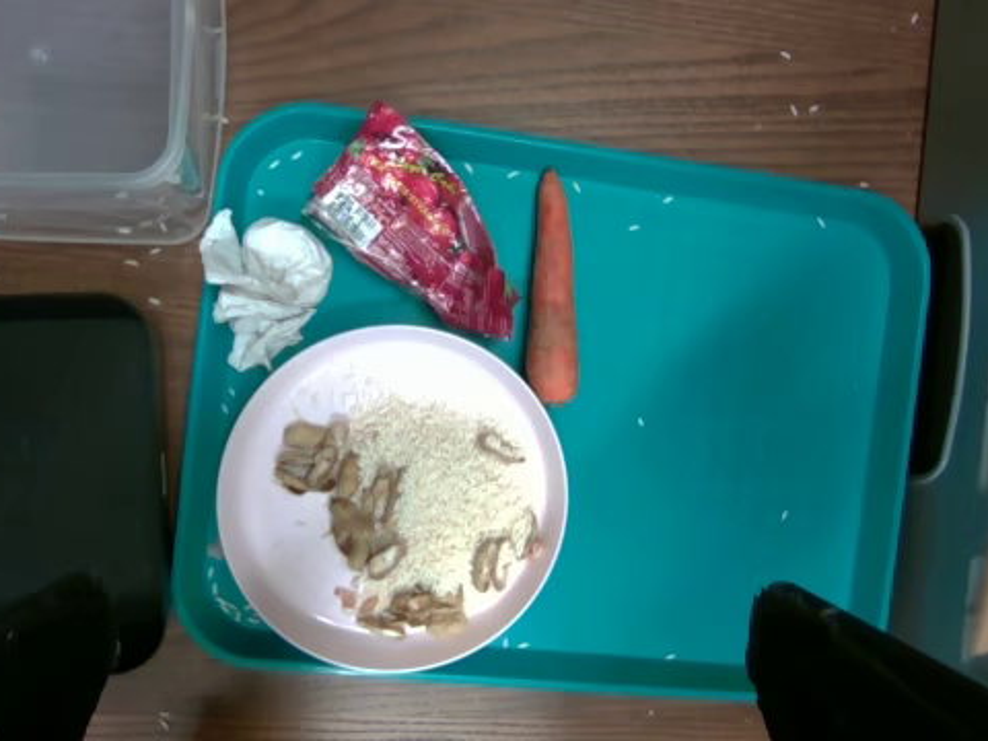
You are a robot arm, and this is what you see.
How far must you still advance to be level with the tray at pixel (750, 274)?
30.9 cm
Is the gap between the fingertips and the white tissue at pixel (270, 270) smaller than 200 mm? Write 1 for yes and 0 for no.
0
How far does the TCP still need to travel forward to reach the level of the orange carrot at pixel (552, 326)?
26.0 cm
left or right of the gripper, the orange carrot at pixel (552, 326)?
Right
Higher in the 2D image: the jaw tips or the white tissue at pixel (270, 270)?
The white tissue at pixel (270, 270)
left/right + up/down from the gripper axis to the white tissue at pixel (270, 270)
Left 8.1 cm and down 2.8 cm
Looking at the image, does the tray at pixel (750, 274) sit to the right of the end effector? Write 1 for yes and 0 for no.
1
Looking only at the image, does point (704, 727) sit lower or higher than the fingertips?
Lower
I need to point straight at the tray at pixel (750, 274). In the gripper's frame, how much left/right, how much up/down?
Right 18.7 cm and down 4.9 cm
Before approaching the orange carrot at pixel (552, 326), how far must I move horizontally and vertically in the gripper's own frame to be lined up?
Right 6.3 cm and down 6.2 cm
